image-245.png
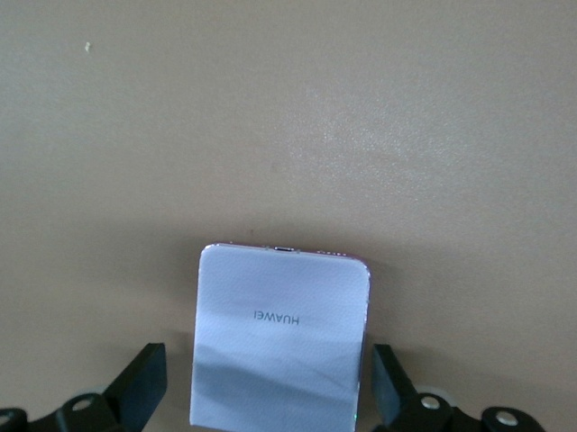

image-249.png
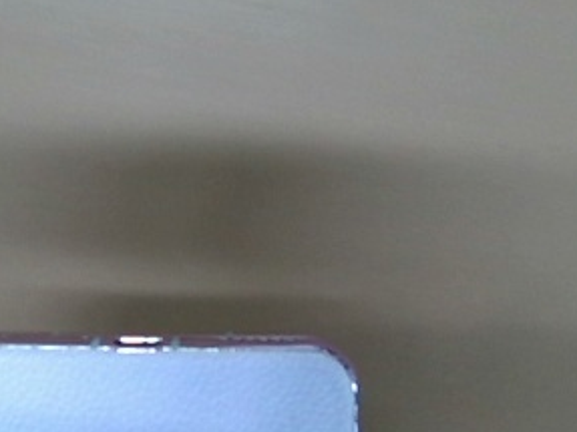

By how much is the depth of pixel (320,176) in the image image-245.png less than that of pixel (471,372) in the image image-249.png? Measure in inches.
2.5 inches.
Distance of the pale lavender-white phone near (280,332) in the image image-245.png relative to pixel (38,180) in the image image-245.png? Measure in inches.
5.6 inches.
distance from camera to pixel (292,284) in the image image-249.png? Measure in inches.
8.5 inches.
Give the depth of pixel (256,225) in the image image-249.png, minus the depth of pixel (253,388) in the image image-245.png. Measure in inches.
2.4 inches.
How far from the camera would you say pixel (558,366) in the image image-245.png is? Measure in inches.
6.0 inches.
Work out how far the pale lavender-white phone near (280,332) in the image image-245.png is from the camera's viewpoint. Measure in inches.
5.8 inches.
